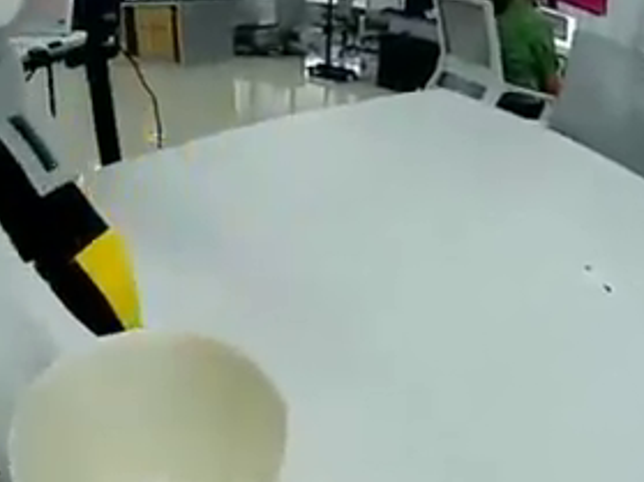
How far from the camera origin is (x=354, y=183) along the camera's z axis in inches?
21.77

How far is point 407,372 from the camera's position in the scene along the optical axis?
30.5 centimetres

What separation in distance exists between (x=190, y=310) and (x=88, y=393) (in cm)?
20.6

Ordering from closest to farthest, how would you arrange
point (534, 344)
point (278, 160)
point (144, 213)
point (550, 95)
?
point (534, 344), point (144, 213), point (278, 160), point (550, 95)

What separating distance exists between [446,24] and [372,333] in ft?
6.595

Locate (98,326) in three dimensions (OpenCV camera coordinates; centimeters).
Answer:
(-8.4, 3.2, 16.7)

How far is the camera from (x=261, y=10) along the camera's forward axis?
4951 millimetres

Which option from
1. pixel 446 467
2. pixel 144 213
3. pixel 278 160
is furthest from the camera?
pixel 278 160

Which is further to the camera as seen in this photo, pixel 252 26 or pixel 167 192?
pixel 252 26

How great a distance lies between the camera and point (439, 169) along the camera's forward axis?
0.632 m

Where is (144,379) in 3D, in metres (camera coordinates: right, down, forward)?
(-0.052, 0.041, 0.133)

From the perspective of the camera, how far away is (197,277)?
0.363m

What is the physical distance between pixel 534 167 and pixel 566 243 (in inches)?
9.98

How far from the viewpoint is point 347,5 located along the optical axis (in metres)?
4.789

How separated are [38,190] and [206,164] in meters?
0.415

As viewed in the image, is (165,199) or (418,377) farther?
(165,199)

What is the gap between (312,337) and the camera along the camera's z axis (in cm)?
32.1

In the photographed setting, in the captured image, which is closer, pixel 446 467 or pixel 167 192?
pixel 446 467

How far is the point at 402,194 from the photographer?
21.41 inches

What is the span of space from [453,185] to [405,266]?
22.2 cm

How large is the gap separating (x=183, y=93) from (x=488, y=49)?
2.602 metres

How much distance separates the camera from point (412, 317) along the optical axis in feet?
1.169

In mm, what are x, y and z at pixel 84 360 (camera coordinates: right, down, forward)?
(-69, 35, 126)
